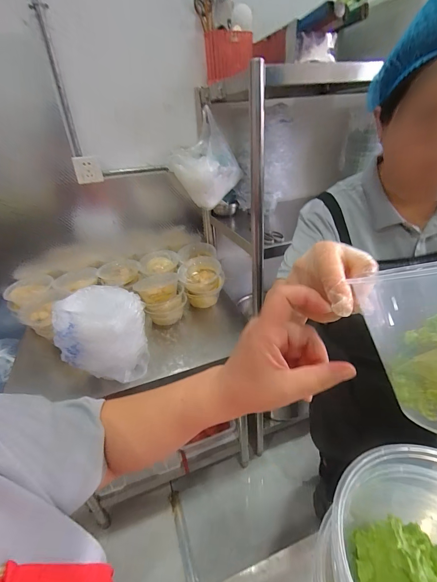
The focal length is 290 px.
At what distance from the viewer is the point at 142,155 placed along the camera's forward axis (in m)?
1.136

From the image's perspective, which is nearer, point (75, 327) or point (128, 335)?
point (75, 327)

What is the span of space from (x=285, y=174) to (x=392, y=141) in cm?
67.7

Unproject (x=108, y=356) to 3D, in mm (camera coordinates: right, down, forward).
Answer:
(-292, 174, 776)

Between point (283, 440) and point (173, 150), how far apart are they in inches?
57.42

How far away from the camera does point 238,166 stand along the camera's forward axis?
1.148 m

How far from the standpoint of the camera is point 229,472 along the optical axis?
1409 mm

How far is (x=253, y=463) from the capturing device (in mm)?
1443

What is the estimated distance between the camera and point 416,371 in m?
0.228

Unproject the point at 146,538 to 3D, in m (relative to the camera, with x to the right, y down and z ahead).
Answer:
(-0.309, 1.063, 1.243)

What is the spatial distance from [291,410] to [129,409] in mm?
1220

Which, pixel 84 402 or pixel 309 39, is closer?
pixel 84 402

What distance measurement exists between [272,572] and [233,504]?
38.03 inches

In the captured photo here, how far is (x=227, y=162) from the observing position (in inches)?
43.31

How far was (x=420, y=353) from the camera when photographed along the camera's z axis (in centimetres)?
22.9

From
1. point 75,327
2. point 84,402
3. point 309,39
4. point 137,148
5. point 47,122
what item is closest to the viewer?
point 84,402

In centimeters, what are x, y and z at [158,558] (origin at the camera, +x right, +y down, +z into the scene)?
(-24.5, 109.3, 118.3)

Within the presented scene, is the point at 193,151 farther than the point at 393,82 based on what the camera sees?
Yes

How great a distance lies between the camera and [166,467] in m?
1.201

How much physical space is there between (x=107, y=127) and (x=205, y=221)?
0.525 m

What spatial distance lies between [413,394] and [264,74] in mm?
757

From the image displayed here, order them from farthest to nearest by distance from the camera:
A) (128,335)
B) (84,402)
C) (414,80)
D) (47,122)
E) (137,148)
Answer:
(47,122), (137,148), (128,335), (414,80), (84,402)

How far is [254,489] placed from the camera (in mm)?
1341
